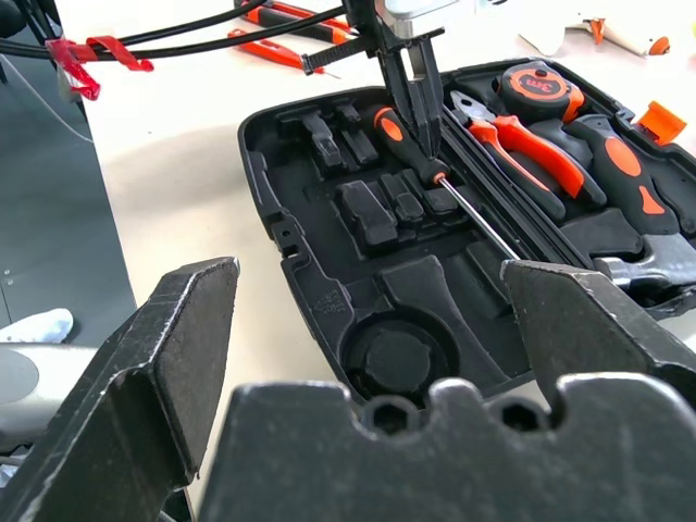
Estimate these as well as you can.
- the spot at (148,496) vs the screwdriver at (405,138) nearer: spot at (148,496)
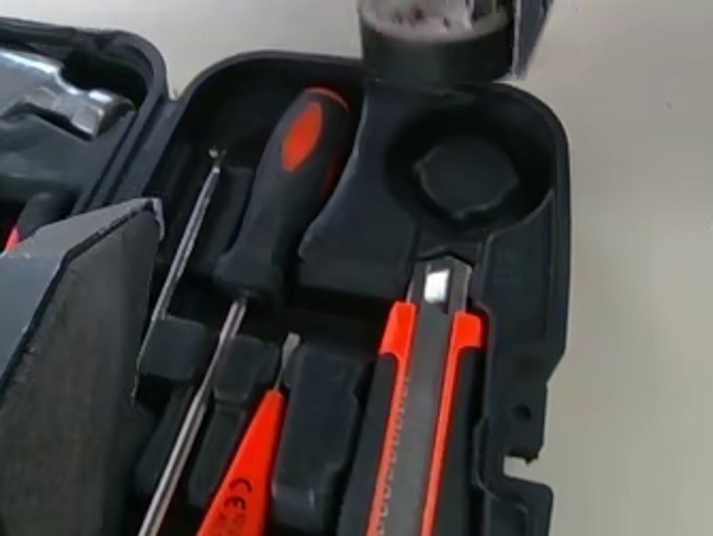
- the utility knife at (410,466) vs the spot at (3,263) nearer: spot at (3,263)
